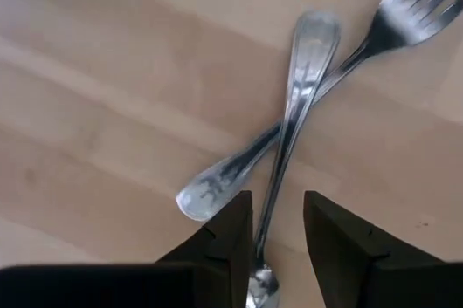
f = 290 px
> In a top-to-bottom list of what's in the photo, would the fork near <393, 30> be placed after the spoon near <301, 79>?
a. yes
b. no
b. no
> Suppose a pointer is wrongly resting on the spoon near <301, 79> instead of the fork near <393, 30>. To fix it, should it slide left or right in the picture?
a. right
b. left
a. right
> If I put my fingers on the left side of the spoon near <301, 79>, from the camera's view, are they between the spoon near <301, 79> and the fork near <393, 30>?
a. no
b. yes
a. no
